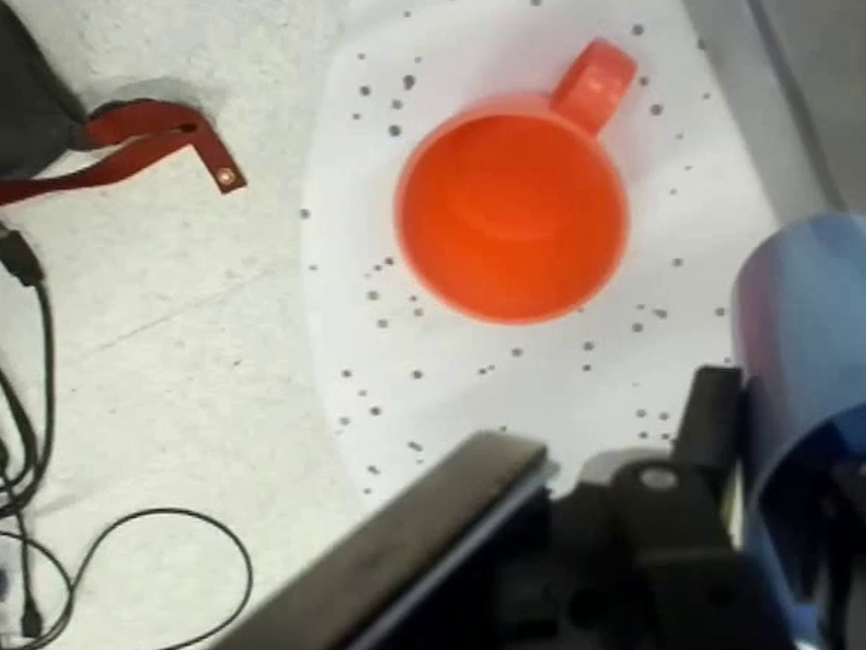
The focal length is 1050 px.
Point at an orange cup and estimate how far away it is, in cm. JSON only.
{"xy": [514, 220], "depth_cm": 26.5}
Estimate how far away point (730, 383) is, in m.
0.161
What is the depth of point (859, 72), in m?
0.342
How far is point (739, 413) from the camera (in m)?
0.154
